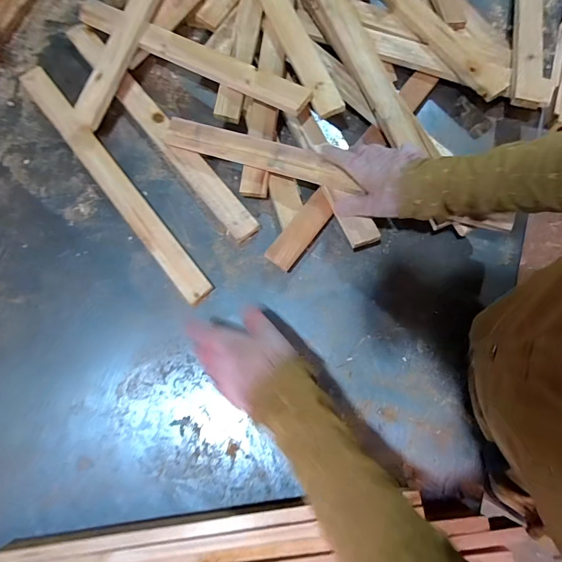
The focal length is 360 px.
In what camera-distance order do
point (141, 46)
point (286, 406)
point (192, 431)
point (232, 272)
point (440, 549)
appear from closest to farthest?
1. point (440, 549)
2. point (286, 406)
3. point (192, 431)
4. point (232, 272)
5. point (141, 46)

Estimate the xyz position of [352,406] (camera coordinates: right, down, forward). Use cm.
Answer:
(9.5, 16.8, 47.7)

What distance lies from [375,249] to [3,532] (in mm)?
591

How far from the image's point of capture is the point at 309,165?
0.506 m

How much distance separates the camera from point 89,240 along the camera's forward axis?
0.534 metres

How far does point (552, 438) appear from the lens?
200mm

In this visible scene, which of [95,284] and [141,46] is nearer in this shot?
[95,284]

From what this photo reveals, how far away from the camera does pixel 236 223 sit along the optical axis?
20.88 inches

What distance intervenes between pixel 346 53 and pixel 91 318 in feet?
1.812

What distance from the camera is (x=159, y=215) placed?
53.8 centimetres

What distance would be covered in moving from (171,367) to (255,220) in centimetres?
24.1

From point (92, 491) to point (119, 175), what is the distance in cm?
43.7

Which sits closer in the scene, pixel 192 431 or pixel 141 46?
pixel 192 431

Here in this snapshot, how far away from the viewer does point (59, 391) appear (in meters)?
0.474

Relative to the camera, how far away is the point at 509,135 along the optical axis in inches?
23.01

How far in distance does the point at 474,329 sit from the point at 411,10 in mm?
554

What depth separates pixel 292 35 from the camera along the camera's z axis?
0.556 meters

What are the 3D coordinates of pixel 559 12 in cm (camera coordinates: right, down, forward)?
(50.3, -48.5, 64.3)

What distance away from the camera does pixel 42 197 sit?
0.551 metres

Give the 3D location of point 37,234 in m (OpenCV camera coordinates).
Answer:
(-0.366, -0.070, 0.536)

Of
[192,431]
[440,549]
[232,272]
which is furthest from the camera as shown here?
[232,272]

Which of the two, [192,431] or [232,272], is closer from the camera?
[192,431]

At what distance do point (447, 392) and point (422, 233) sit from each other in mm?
230
